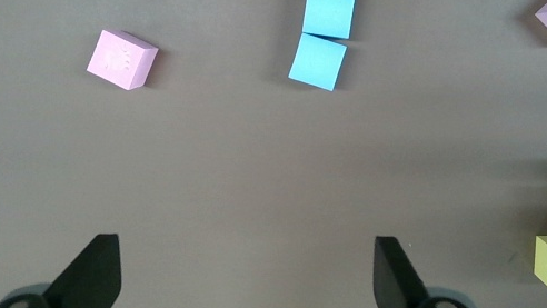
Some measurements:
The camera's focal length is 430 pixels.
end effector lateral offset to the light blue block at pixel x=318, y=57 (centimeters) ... 6.7 right
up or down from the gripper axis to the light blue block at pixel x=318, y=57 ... up
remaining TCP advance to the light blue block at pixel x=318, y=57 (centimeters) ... 39.7
